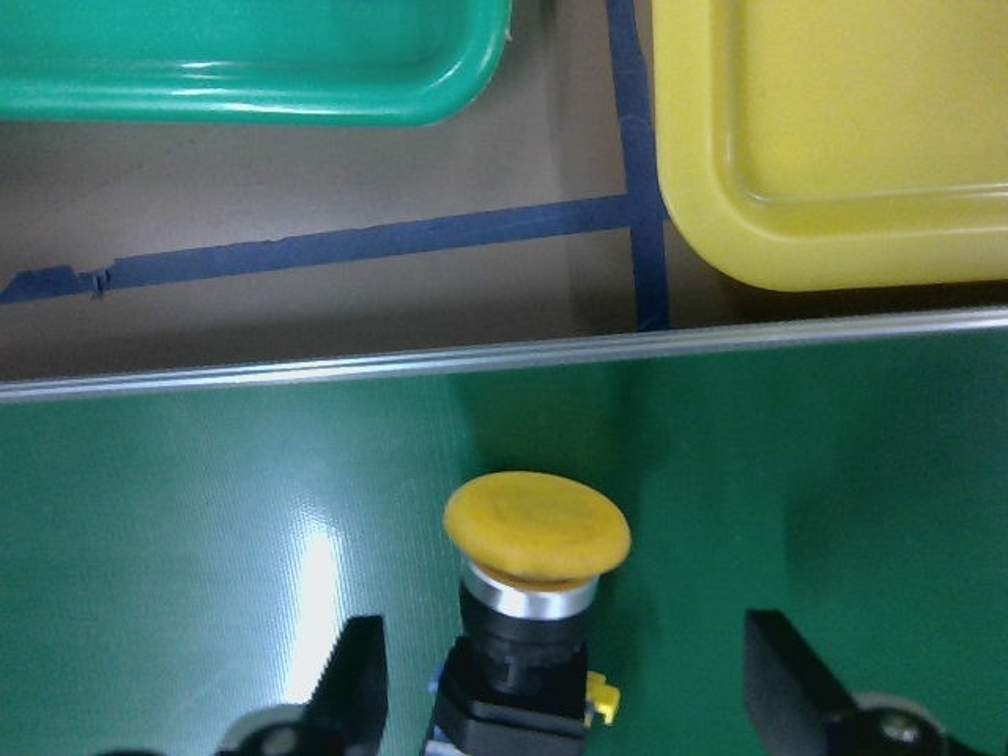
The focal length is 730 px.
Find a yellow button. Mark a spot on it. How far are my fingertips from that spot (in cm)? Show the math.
Where the fingertips would meet: at (561, 641), depth ≈ 16.0 cm
Yellow button: at (526, 526), depth ≈ 15.4 cm
Forward = object depth − fingertip depth = 15.4 − 16.0 = -0.6 cm
Right of the fingertips ≈ -0.8 cm
Down from the fingertips ≈ -2.6 cm
Total distance = √(forward² + right² + down²) = √((-0.6)² + (-0.8)² + (-2.6)²) = 2.8 cm
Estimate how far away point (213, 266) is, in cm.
24.0
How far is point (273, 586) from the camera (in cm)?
18.1
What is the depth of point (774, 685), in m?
0.133
